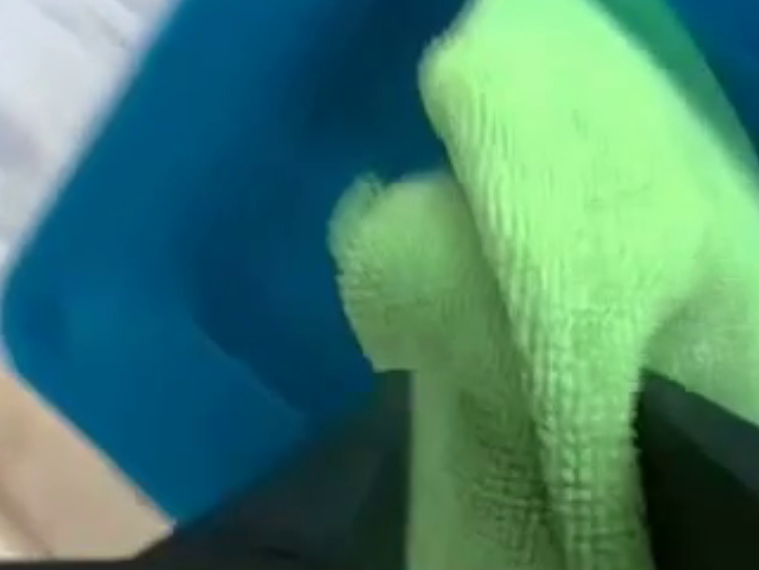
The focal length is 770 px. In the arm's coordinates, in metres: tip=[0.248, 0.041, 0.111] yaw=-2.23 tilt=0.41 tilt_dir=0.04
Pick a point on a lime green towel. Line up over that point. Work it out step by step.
Lime green towel: at (582, 248)
Going straight down, the gripper lands at: (524, 401)
Gap right in the image ≈ 0.008 m
Gap up in the image ≈ 0.022 m
Image right, in the arm's axes = (cos(yaw), sin(yaw)) = (cos(-2.23), sin(-2.23)) = (-0.612, -0.790)
Image up, in the arm's axes = (-sin(yaw), cos(yaw)) = (0.790, -0.612)
Move = gap right * image right + gap up * image up = 0.008 * (-0.612, -0.790) + 0.022 * (0.790, -0.612) = (0.012, -0.020) m
Goal = tip + move = (0.248, 0.041) + (0.012, -0.020) = (0.260, 0.021) m
Distance to move = sqrt(0.012^2 + (-0.020)^2) = 0.023 m
Lined up before the move (within 0.02 m)? 0.023 >= 0.02, so no
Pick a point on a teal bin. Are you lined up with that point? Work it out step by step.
Teal bin: at (155, 248)
Going straight down, the gripper lands at: (524, 401)
Gap right in the image ≈ -0.131 m
Gap up in the image ≈ 0.019 m
Image right, in the arm's axes = (cos(yaw), sin(yaw)) = (cos(-2.23), sin(-2.23)) = (-0.612, -0.790)
Image up, in the arm's axes = (-sin(yaw), cos(yaw)) = (0.790, -0.612)
Move = gap right * image right + gap up * image up = -0.131 * (-0.612, -0.790) + 0.019 * (0.790, -0.612) = (0.095, 0.092) m
Goal = tip + move = (0.248, 0.041) + (0.095, 0.092) = (0.343, 0.133) m
Distance to move = sqrt(0.095^2 + 0.092^2) = 0.132 m
Lined up (within 0.02 m)? 0.132 >= 0.02, so no
